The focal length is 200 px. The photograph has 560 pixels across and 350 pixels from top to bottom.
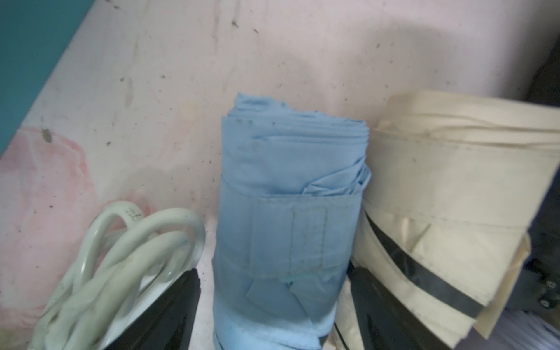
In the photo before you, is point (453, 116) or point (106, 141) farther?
point (106, 141)

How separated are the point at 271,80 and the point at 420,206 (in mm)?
82

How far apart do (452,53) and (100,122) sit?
0.183m

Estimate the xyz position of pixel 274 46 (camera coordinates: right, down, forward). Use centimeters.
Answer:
(-0.1, -5.7, 9.6)

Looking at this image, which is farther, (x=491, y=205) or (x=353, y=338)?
(x=353, y=338)

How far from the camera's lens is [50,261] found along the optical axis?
10.0 cm

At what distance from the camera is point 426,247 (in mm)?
75

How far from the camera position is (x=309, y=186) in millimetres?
67

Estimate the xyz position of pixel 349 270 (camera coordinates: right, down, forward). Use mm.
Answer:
(35, 44, 93)

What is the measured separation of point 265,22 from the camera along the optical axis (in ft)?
0.308

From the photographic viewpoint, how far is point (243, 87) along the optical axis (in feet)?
0.321

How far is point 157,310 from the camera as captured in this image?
6.9 cm

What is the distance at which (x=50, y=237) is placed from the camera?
0.098 meters

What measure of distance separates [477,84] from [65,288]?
0.229 metres

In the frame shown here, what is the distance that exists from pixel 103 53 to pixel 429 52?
0.527 feet

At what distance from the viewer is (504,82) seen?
0.366 feet
